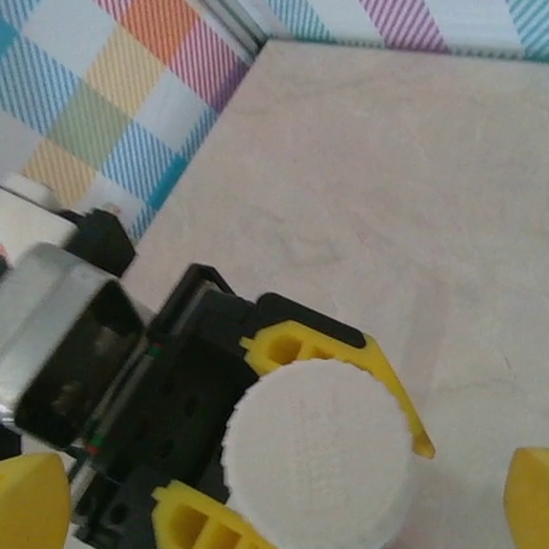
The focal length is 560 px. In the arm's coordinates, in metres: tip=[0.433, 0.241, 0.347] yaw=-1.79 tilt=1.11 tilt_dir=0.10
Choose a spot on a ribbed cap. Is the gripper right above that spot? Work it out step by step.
Ribbed cap: pixel (322, 461)
Spot straight below the gripper: (357, 504)
Offset right in the image ≈ -0.005 m
Offset up in the image ≈ 0.008 m
Image right, in the arm's axes = (cos(yaw), sin(yaw)) = (cos(-1.79), sin(-1.79)) = (-0.217, -0.976)
Image up, in the arm's axes = (-sin(yaw), cos(yaw)) = (0.976, -0.217)
Move = offset right · image right + offset up · image up = -0.005 · (-0.217, -0.976) + 0.008 · (0.976, -0.217) = (0.009, 0.003) m
New position = tip + move = (0.433, 0.241) + (0.009, 0.003) = (0.442, 0.244) m
Length of the move = √(0.009² + 0.003²) = 0.009 m
Lined up (within 0.02 m)? 0.009 < 0.02, so yes
